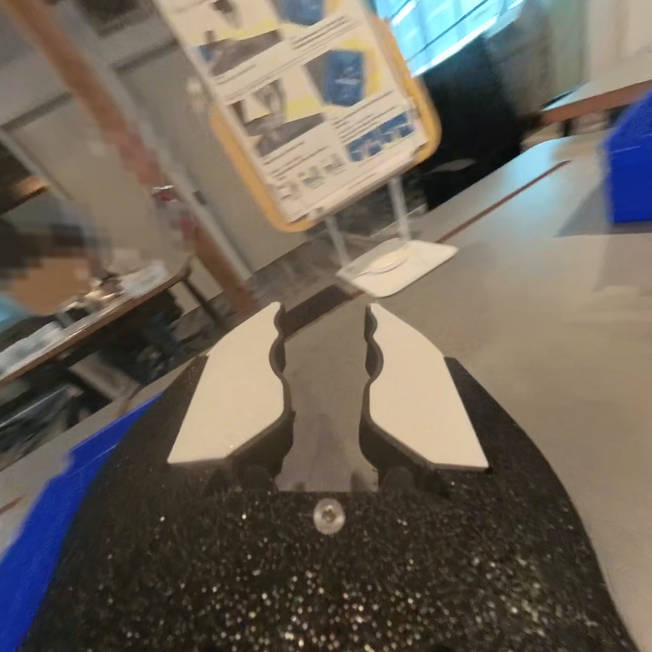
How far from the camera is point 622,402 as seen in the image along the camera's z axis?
0.207 metres

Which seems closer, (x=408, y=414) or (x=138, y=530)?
(x=138, y=530)

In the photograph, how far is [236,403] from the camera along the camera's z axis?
0.250 ft

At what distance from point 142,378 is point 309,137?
7.402 feet

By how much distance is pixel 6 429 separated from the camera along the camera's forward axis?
3.114 meters

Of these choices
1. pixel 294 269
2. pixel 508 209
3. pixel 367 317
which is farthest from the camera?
pixel 294 269

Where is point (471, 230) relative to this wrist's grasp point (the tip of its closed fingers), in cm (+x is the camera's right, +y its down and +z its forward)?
(27.9, -17.5, 38.0)

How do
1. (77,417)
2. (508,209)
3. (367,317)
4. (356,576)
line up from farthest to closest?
(77,417) → (508,209) → (367,317) → (356,576)

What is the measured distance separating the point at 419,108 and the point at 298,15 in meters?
0.231

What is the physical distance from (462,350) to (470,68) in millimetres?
1376

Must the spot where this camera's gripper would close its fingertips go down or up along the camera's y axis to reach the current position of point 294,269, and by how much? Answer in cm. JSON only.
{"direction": "up", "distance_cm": 65.0}

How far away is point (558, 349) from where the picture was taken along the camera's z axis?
0.262m

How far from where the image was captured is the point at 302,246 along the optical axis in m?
3.862

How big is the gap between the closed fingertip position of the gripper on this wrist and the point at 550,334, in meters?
0.264

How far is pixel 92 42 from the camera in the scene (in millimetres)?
2574

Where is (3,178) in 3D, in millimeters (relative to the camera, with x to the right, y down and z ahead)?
(-3247, -1489, 2754)

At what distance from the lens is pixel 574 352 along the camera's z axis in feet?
0.829

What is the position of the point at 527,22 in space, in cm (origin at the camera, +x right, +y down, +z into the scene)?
(206.3, -310.4, 279.5)

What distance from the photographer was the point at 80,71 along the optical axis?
1.718m

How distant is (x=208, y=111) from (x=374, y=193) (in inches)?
83.36

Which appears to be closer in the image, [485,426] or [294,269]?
[485,426]

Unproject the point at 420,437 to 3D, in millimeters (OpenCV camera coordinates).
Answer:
(24, 28, 68)

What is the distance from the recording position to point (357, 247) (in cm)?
283.1

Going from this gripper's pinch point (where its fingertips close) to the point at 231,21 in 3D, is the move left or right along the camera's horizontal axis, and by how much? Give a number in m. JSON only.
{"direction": "left", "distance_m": 0.139}

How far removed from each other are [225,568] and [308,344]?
16.72 inches

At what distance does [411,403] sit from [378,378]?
0.013 metres
